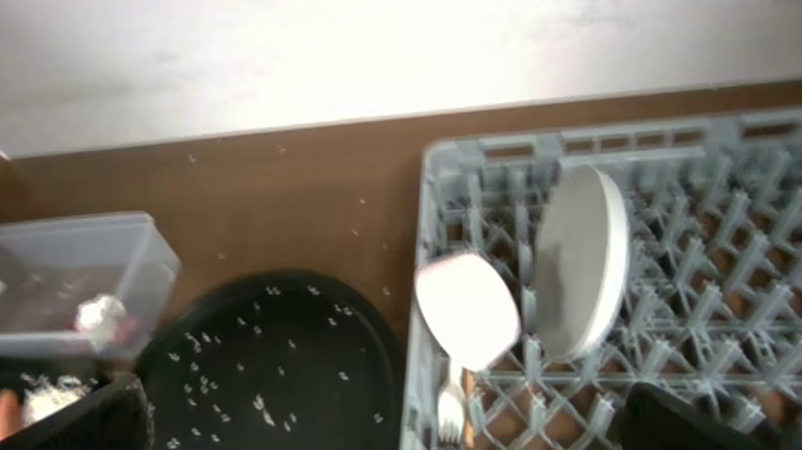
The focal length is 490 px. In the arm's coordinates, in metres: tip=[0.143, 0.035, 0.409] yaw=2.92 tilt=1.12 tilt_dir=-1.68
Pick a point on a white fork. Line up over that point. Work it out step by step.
White fork: pixel (451, 405)
Spot straight below the gripper: below the picture
Error right in the picture ≈ -0.019 m
Error up in the picture ≈ 0.136 m
Picture right, in the arm's axes = (cos(yaw), sin(yaw)) = (cos(2.92), sin(2.92)) = (-0.976, 0.220)
Picture up, in the arm's axes = (-sin(yaw), cos(yaw)) = (-0.220, -0.976)
Move = error right · picture right + error up · picture up = -0.019 · (-0.976, 0.220) + 0.136 · (-0.220, -0.976) = (-0.011, -0.137) m
Target = tip + move = (0.143, 0.035) + (-0.011, -0.137) = (0.132, -0.102) m
Length of the move = √((-0.011)² + (-0.137)²) = 0.137 m
Already lined up (within 0.02 m)? 0.137 ≥ 0.02, so no
